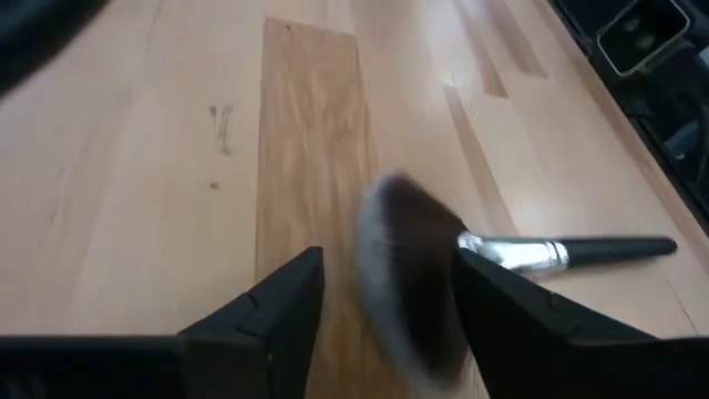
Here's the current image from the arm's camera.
Q: how far are the fingertips from the makeup brush at 576,254?
(a) 3.8 centimeters
(b) 8.1 centimeters
=> b
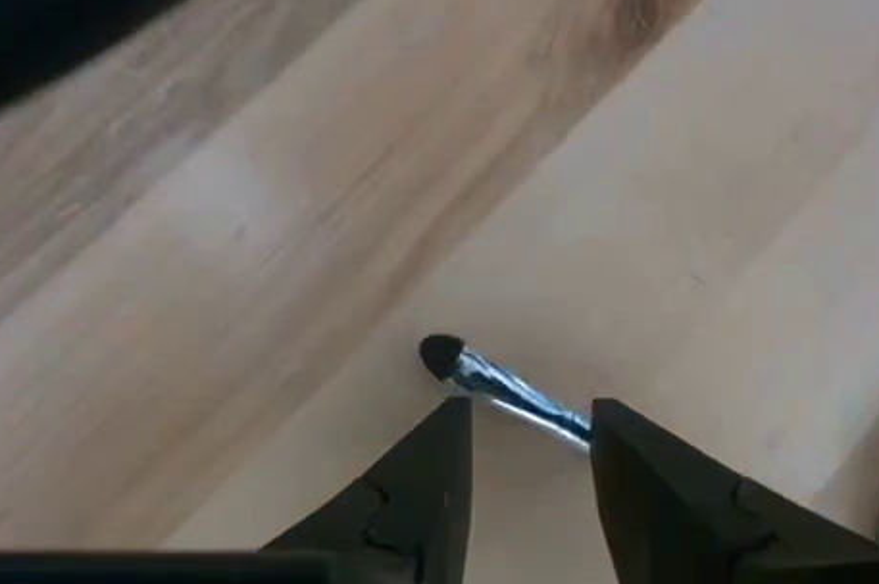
Q: how far are the fingertips from the thin makeup brush at 504,387?
=> 1.2 centimeters
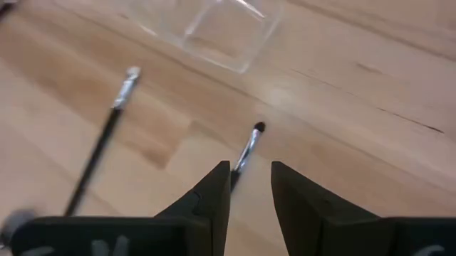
Q: how far are the fingertips from the tray at 217,32?
(a) 7.9 centimeters
(b) 11.7 centimeters
(c) 26.1 centimeters
(d) 17.5 centimeters
=> b
